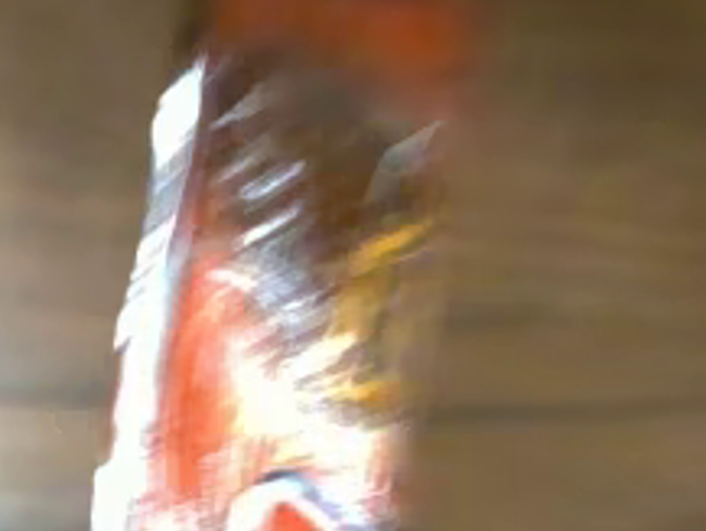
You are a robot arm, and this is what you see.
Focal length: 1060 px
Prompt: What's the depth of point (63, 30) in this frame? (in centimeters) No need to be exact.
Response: 15

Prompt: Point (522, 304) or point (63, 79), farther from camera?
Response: point (522, 304)

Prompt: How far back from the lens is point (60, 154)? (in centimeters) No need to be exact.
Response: 16

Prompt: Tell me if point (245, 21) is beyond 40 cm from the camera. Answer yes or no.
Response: no

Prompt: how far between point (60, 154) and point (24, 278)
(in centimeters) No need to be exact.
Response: 2

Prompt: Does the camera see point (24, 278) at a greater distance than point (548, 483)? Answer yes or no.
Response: no

